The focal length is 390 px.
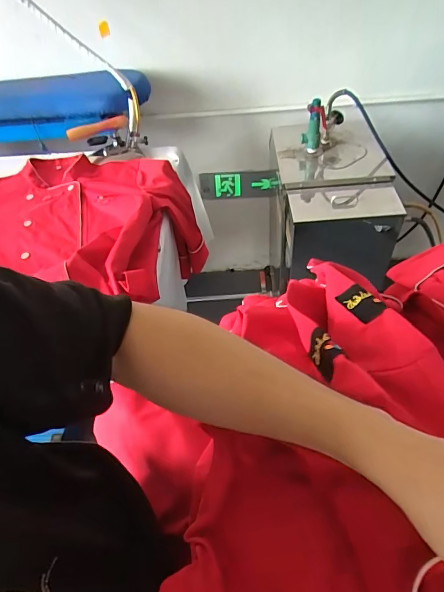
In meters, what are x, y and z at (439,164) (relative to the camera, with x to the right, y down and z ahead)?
(0.827, -0.501, 1.487)

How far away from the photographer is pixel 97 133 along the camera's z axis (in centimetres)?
115.9

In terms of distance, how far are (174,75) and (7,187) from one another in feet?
2.046

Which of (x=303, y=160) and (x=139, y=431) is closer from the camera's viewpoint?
(x=139, y=431)

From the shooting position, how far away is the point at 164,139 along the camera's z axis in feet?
4.696

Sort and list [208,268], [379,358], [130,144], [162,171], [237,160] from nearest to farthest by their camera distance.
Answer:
[379,358] → [162,171] → [130,144] → [237,160] → [208,268]

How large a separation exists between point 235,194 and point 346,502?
1.485 meters

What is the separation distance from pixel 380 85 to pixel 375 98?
41 mm

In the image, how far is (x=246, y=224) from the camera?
1.775 m

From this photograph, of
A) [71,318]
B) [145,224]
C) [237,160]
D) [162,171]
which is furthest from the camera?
[237,160]

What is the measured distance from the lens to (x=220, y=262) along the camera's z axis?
6.320 ft

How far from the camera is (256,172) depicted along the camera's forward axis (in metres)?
1.555

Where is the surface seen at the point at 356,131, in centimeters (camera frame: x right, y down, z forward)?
(41.8, -51.2, 121.6)

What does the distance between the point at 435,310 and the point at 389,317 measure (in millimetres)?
237

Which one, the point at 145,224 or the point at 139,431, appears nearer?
the point at 139,431

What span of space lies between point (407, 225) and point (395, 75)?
0.627 meters

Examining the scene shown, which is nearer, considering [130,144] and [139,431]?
[139,431]

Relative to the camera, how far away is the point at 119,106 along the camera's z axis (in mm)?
1106

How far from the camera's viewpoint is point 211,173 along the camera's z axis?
1567 millimetres

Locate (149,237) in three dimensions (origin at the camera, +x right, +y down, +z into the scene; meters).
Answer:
(-0.164, -0.134, 0.904)

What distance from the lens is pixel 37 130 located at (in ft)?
3.982

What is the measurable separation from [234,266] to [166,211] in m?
0.982

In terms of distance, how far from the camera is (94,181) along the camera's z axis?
1060 mm
